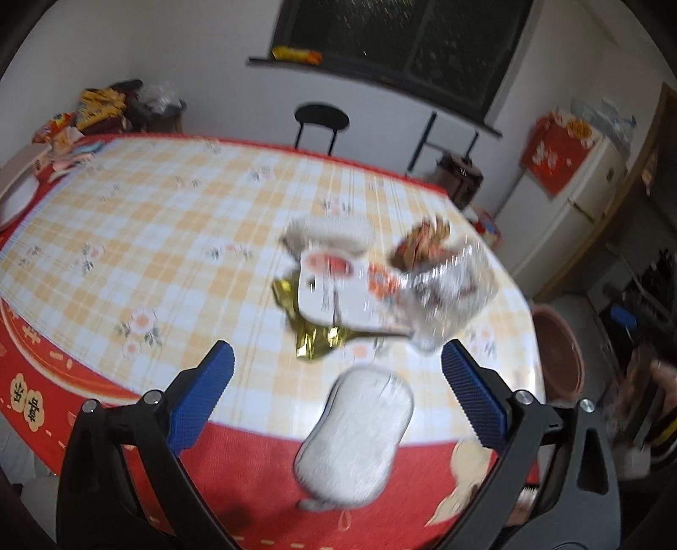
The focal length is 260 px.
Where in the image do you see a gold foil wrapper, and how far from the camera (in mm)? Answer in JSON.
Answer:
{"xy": [317, 343], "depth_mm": 281}

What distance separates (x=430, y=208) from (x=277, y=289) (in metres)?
0.437

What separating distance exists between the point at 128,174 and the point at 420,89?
4.956 feet

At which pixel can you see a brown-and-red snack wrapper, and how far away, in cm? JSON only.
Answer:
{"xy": [423, 243], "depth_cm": 37.0}

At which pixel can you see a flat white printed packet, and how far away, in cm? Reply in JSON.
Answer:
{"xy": [334, 291], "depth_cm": 30.5}

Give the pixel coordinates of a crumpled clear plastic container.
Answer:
[448,291]

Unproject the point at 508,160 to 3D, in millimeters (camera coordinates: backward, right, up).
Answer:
(-1449, 1212, 791)

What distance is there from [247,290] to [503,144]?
1.854m

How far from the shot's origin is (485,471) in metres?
0.211

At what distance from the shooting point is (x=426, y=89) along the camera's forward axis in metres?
1.229

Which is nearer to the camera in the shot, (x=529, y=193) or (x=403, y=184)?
(x=403, y=184)

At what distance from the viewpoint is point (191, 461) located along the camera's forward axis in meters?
0.167

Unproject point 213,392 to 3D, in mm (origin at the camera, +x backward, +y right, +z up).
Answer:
(-84, -48, -46)

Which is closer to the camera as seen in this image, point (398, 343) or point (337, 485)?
point (337, 485)

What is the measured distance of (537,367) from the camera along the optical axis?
30.0 cm

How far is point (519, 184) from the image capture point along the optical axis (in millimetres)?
1427

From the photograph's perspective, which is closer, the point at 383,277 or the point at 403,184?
the point at 383,277

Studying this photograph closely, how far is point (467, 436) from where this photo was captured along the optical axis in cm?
24.4

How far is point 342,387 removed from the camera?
246 millimetres

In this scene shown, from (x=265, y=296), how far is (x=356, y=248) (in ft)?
0.480

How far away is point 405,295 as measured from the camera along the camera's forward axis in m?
0.320
